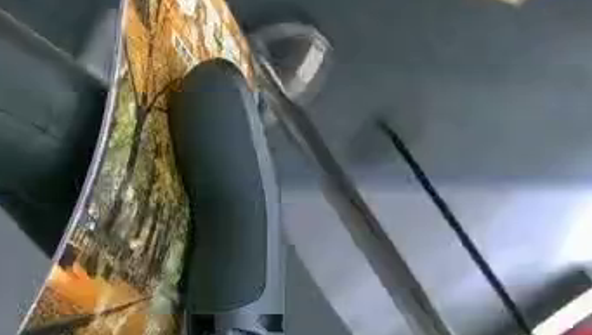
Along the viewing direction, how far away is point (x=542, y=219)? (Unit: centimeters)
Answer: 380.0 cm, roughly.
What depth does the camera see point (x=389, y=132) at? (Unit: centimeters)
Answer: Looks like 243.2 cm.
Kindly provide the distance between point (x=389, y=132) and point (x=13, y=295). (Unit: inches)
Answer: Looks like 49.0 in.
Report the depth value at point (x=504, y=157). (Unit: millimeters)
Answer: 3007 mm from the camera.
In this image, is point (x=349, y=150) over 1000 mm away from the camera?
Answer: Yep.
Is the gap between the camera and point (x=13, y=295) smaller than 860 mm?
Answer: Nope.
